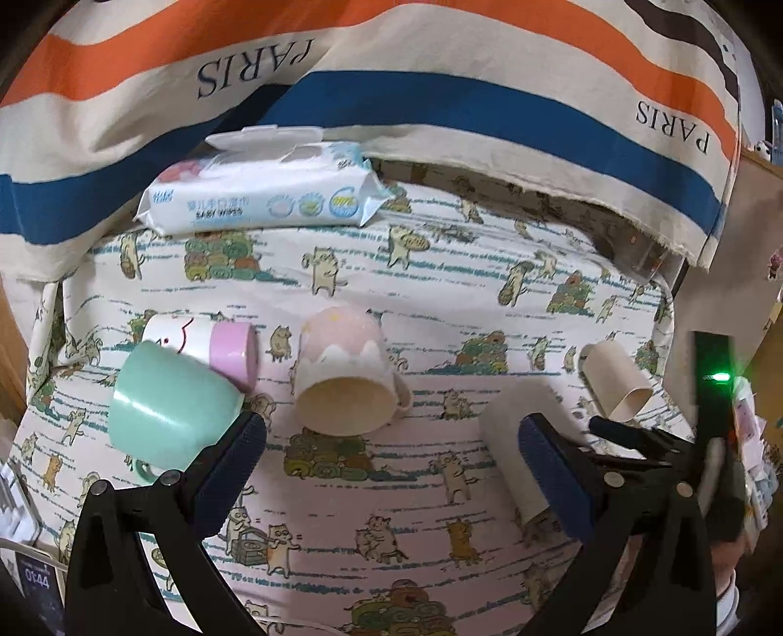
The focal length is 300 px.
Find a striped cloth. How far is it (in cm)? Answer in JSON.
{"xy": [539, 118], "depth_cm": 22.7}
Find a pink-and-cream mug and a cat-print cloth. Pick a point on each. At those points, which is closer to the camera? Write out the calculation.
Pink-and-cream mug: pixel (349, 389), depth ≈ 22.5 cm
Cat-print cloth: pixel (390, 531), depth ≈ 19.0 cm
Compare the depths: 19.0 < 22.5
Closer to the camera: cat-print cloth
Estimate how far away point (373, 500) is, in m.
0.209
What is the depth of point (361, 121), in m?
0.248
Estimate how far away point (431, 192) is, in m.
0.334
